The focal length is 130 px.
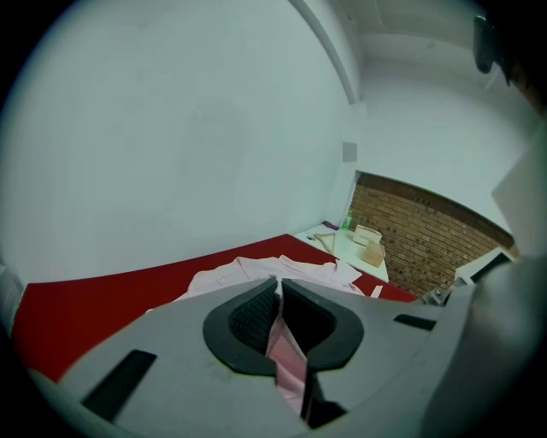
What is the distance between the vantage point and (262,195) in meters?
0.557

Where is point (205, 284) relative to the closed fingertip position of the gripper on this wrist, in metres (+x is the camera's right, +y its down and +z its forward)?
(-0.202, 0.132, 0.192)

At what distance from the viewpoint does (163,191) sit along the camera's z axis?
270mm

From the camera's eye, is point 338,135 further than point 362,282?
Yes

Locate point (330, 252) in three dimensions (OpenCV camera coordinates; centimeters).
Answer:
(29.8, 20.3, 67.5)

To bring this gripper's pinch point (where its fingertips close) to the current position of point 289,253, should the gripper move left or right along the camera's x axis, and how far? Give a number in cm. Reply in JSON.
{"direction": "right", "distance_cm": 5.1}

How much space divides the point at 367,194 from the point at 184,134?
1.646m

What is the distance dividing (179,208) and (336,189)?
137.2 centimetres

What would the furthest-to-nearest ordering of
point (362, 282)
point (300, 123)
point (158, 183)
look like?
point (300, 123) → point (362, 282) → point (158, 183)

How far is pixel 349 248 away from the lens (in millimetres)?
793

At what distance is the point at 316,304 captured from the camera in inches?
2.56

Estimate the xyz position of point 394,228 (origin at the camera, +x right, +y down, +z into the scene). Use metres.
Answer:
(1.286, 0.136, 1.122)

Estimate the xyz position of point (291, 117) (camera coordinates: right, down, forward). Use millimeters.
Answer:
(71, -465, 518)

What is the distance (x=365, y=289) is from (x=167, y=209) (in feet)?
2.423

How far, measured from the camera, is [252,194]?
20.16 inches

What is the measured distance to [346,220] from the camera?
3.982 feet

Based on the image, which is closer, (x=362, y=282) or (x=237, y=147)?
(x=237, y=147)

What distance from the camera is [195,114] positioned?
0.255m

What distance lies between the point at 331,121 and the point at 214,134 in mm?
914

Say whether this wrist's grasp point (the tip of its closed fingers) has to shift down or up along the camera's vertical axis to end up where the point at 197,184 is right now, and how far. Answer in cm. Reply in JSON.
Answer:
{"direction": "up", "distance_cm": 14.7}

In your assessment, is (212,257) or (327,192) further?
(327,192)

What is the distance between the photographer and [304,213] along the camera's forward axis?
923 millimetres

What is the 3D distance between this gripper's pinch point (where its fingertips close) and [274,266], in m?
0.364

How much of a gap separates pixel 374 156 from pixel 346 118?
478 mm

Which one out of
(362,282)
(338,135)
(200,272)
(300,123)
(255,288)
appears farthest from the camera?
(338,135)

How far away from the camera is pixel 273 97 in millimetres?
405

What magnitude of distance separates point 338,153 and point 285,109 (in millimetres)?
824
